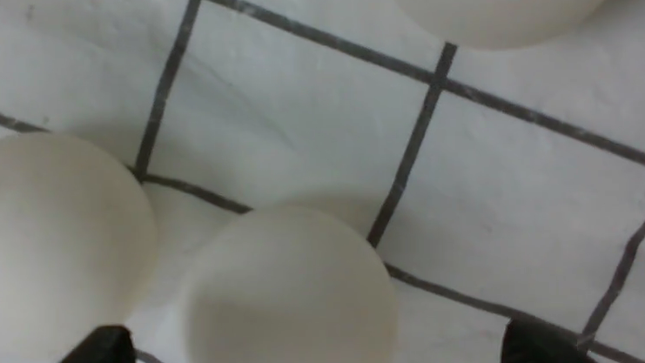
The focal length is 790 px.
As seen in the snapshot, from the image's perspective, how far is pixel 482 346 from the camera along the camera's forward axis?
6.47 inches

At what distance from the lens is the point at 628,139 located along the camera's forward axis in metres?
0.153

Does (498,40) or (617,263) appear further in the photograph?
(617,263)

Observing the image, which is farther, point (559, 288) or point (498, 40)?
point (559, 288)

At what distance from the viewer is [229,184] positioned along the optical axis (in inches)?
6.12

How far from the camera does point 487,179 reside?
0.508 feet

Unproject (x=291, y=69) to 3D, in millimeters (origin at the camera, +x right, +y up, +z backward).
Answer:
(-6, 21, -149)

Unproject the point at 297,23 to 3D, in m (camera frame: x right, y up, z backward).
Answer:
(-0.005, 0.029, -0.147)

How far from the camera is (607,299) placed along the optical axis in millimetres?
161

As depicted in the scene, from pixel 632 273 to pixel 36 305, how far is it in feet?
0.370

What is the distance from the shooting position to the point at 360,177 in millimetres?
155

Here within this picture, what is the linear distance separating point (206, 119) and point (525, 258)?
6.9 cm

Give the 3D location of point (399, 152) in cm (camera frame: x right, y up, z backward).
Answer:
(1.5, 0.6, -15.4)

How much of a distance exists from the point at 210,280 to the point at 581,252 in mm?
74

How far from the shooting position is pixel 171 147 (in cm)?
15.3

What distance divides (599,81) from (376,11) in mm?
44

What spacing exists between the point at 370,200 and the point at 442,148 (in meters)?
0.017

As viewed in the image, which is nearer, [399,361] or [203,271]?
[203,271]

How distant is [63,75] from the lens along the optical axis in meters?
0.150

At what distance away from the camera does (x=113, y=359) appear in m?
0.104
